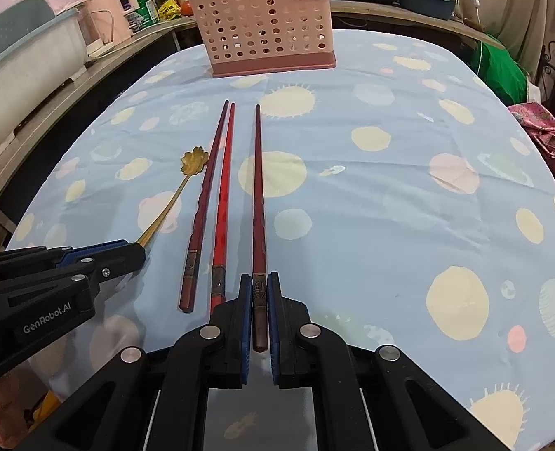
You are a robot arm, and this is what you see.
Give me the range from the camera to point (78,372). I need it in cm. 11.8 centimeters.
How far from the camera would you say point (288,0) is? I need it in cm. 22.3 centimeters.
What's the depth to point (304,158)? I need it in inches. 7.9 inches.
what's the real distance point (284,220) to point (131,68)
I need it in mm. 732 millimeters.
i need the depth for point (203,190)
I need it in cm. 19.3 centimeters.
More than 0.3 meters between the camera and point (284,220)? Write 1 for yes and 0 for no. 0
